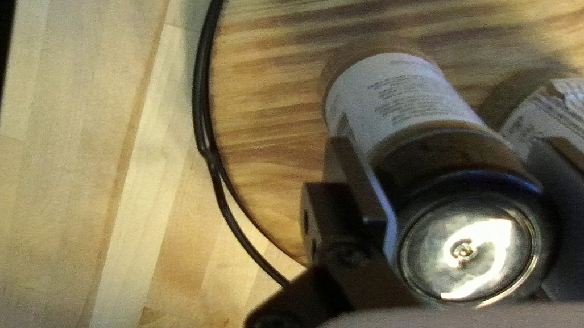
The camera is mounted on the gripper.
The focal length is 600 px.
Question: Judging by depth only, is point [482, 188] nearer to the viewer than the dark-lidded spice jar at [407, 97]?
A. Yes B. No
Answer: A.

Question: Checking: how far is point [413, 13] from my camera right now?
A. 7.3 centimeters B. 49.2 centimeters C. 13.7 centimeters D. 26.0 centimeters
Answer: D.

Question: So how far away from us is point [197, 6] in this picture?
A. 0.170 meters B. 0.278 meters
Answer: B.

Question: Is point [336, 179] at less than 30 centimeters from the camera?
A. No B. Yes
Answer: B.

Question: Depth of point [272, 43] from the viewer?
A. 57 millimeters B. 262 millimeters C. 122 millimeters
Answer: B.

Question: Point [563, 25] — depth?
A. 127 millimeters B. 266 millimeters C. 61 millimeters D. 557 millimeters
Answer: B.

